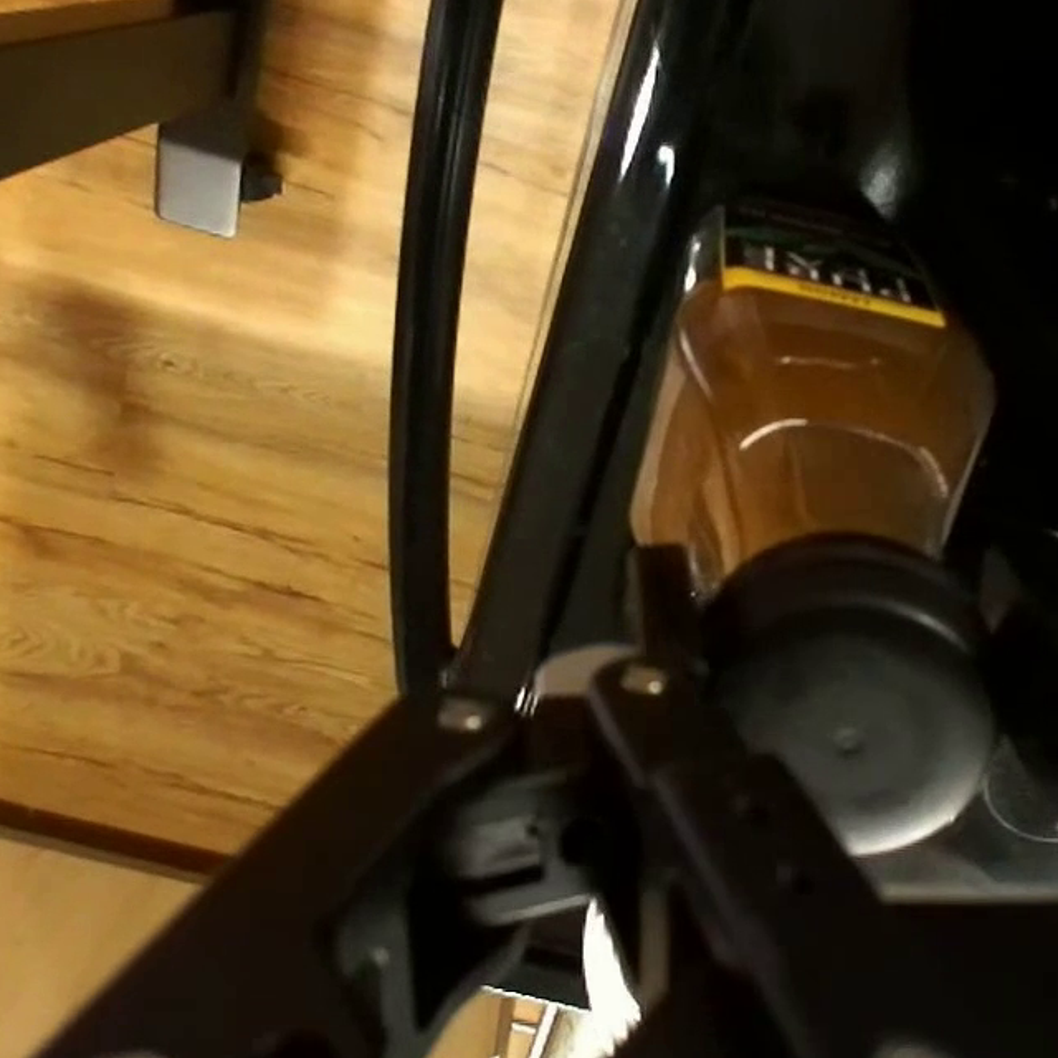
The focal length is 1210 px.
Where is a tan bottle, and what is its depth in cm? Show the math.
Position in the image: (829, 387)
Endpoints: (661, 380), (976, 450)
Apparent size = sqrt((976 - 661)^2 + (450 - 380)^2) = 323 px
Physical size: about 6.1 cm
Distance = focal length * physical size / apparent size = 1210 * 6.1 / 323 = 22.9 cm
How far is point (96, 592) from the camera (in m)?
1.443
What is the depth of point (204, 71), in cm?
102.2
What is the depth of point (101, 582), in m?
1.437
